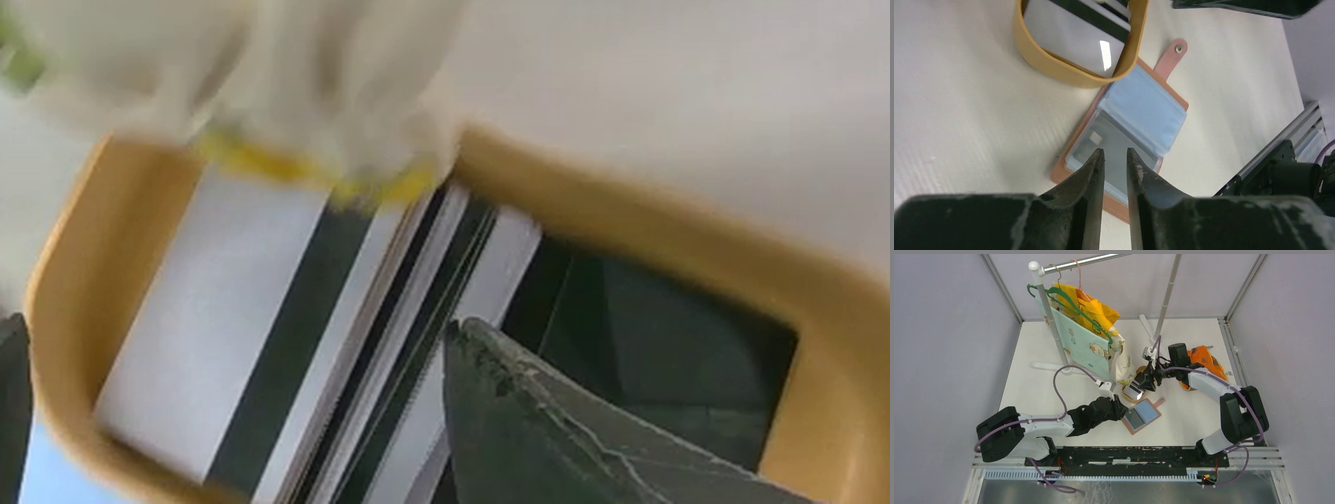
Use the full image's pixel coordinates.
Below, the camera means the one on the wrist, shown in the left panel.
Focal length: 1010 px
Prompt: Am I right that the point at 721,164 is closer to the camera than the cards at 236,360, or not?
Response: no

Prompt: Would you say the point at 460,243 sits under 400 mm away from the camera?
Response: yes

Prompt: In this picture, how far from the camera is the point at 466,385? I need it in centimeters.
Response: about 13.7 cm

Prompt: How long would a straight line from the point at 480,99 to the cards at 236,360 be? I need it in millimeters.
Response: about 95 mm

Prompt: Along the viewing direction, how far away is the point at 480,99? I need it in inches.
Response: about 10.5 in

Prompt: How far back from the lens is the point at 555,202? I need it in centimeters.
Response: about 23.3 cm

